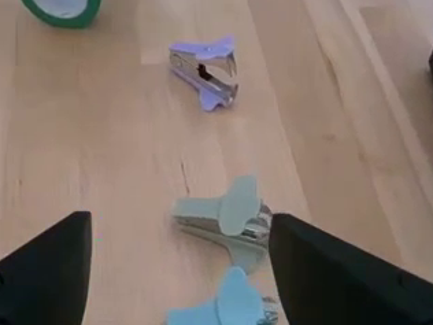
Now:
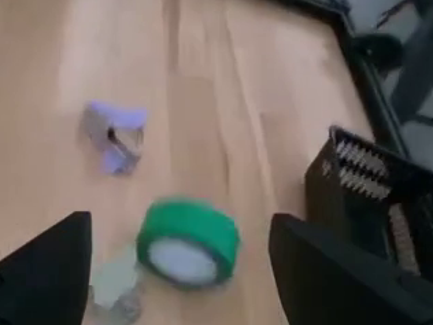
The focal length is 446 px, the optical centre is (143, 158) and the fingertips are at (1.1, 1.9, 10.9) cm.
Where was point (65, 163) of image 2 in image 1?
[163, 111]
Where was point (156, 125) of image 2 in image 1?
[247, 48]
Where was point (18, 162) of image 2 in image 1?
[118, 120]
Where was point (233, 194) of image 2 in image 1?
[348, 105]
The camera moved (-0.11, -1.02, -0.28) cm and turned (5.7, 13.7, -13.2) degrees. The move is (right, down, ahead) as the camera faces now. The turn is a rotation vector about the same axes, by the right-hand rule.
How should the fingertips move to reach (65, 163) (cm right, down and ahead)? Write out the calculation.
In image 1: (163, 111)
Lens distortion: small
With the camera's turn undone = (163, 111) rotated by (-5.7, -13.7, 13.2) degrees = (62, 148)
Disparity in y = 148 - 163 = -15 px
Pixels from centre = 148 - 158 = -10 px
Depth = (focal length * move down - pixels from centre * move ahead) / disparity = (446 * (-1.02) - (-10) * (-0.28)) / (-15) = (-454.92 - 2.8) / (-15) = -457.72 / (-15) = 30.5 cm
Right of the camera = (x - centre x) * depth / focal length = (65 - 143) * 30.5 / 446 = -5.3 cm
Down from the camera = (y - centre y) * depth / focal length = (163 - 158) * 30.5 / 446 = 0.3 cm
Offset = (right, down, depth) - fingertips = (-5.3, 0.3, 30.5) - (1.1, 1.9, 10.9) = (-6.4, -1.6, 19.6) cm
Would closing now pinch that exact spot? no
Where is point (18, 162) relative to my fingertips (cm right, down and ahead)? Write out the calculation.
In image 1: (118, 120)
Lens distortion: small
With the camera's turn undone = (118, 120) rotated by (-5.7, -13.7, 13.2) degrees = (13, 146)
Disparity in y = 146 - 162 = -16 px
Pixels from centre = 146 - 158 = -12 px
Depth = (focal length * move down - pixels from centre * move ahead) / disparity = (446 * (-1.02) - (-12) * (-0.28)) / (-16) = (-454.92 - 3.36) / (-16) = -458.28 / (-16) = 28.6 cm
Right of the camera = (x - centre x) * depth / focal length = (18 - 143) * 28.6 / 446 = -8.0 cm
Down from the camera = (y - centre y) * depth / focal length = (162 - 158) * 28.6 / 446 = 0.3 cm
Offset = (right, down, depth) - fingertips = (-8.0, 0.3, 28.6) - (1.1, 1.9, 10.9) = (-9.1, -1.6, 17.7) cm
Would closing now pinch that exact spot? no
